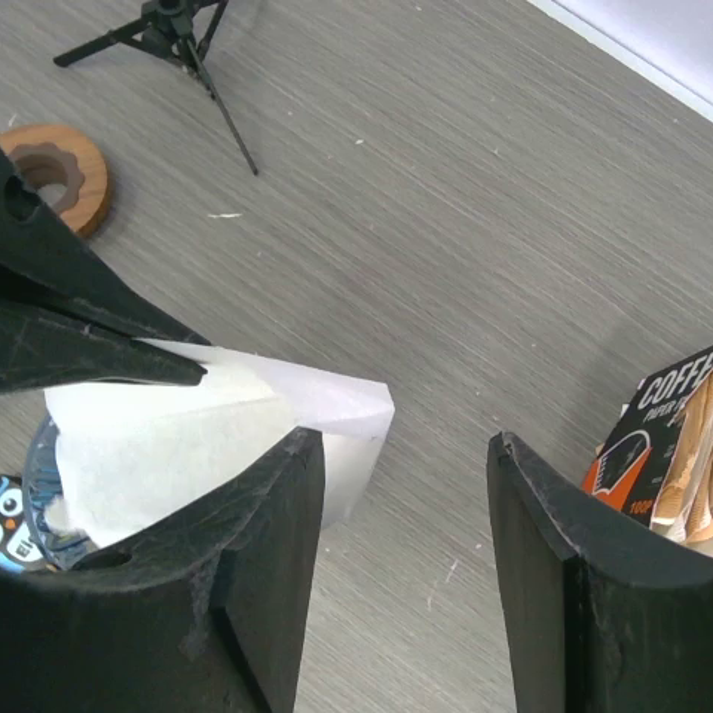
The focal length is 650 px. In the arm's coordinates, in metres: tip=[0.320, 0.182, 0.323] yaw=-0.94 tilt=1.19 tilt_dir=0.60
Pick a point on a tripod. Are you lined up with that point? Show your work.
Tripod: at (173, 30)
Where the gripper would land, going straight down: (371, 529)
Error right in the image ≈ -0.156 m
Error up in the image ≈ 0.348 m
Image right, in the arm's axes = (cos(yaw), sin(yaw)) = (cos(-0.94), sin(-0.94)) = (0.590, -0.808)
Image up, in the arm's axes = (-sin(yaw), cos(yaw)) = (0.808, 0.590)
Move = error right × image right + error up × image up = -0.156 × (0.590, -0.808) + 0.348 × (0.808, 0.590) = (0.189, 0.331) m
New position = tip + move = (0.320, 0.182) + (0.189, 0.331) = (0.509, 0.513) m
Length of the move = √(0.189² + 0.331²) = 0.381 m
Lined up (within 0.02 m)? 0.381 ≥ 0.02, so no
